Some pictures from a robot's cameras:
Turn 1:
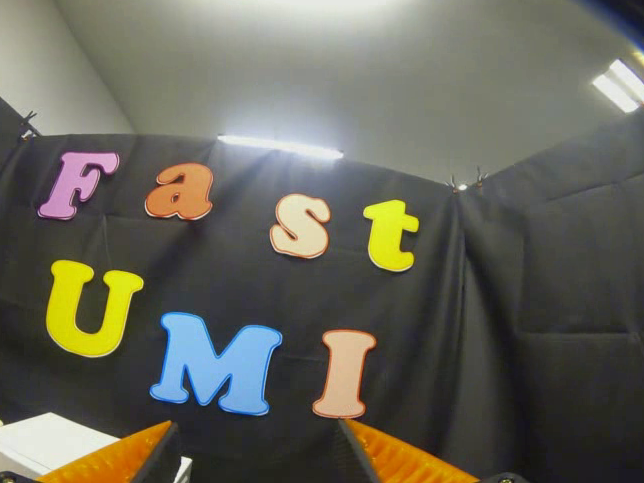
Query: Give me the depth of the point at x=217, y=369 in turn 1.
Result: 73.7cm
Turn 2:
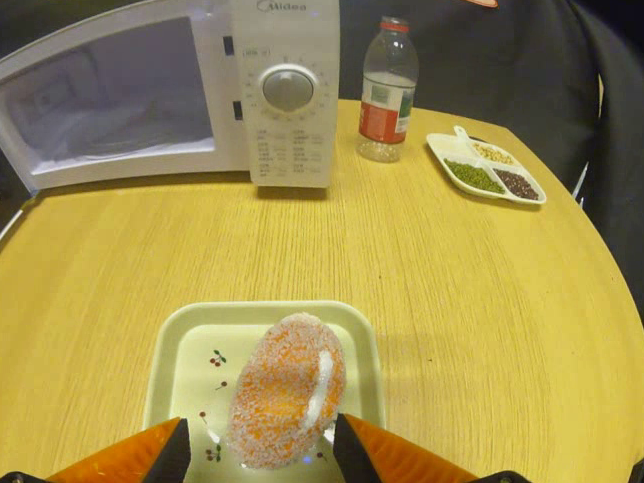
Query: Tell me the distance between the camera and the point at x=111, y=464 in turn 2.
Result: 6.8cm
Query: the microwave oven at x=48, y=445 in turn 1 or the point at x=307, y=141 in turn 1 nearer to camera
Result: the microwave oven at x=48, y=445 in turn 1
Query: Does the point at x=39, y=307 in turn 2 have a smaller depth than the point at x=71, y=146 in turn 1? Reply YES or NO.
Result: YES
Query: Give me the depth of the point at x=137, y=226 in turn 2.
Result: 28.2cm
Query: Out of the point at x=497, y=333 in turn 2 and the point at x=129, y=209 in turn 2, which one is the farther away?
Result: the point at x=129, y=209 in turn 2
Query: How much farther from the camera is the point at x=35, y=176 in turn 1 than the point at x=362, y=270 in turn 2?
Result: 53.4cm
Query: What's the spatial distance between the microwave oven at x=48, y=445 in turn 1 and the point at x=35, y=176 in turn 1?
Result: 102.3cm
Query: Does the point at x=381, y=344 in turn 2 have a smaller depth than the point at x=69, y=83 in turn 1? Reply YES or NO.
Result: YES
